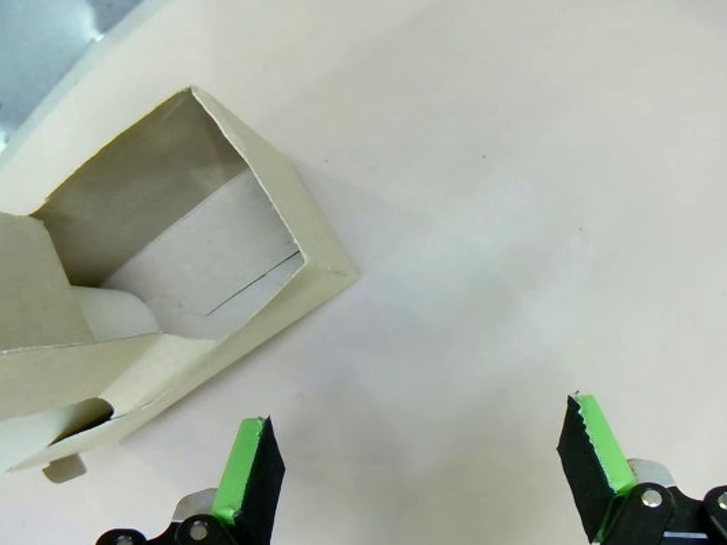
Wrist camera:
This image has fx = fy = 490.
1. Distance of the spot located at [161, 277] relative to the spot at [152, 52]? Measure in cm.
16 cm
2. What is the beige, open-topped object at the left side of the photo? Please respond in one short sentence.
It is an open cardboard box.
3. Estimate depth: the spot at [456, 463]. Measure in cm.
23 cm
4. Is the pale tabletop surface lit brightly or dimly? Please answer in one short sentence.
The pale tabletop surface is brightly lit.
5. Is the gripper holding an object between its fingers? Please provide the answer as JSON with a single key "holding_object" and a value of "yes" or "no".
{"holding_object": "no"}
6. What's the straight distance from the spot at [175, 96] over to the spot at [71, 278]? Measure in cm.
14 cm
